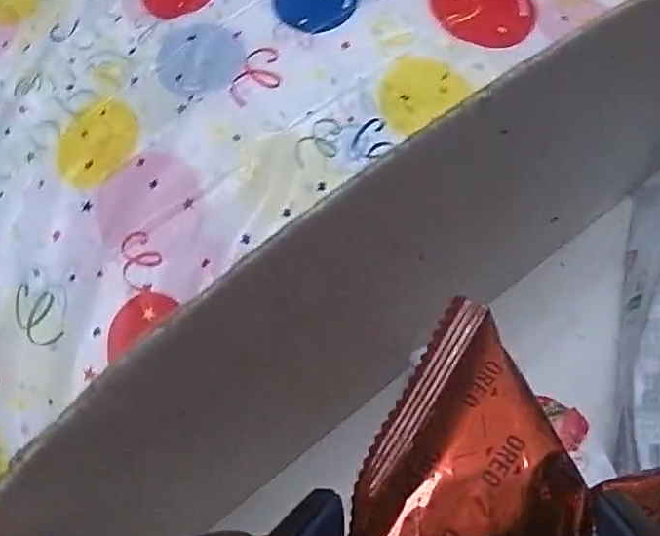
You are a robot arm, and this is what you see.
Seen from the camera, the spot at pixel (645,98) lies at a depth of 19.9 centimeters.
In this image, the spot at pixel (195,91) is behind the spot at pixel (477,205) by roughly 11.9 centimeters.
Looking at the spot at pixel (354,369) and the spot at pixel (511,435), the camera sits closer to the spot at pixel (511,435).
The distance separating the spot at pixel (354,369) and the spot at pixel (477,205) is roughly 6.0 centimeters.
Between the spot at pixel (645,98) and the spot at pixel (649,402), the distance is 9.1 centimeters.
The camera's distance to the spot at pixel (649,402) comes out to 19.5 centimeters.
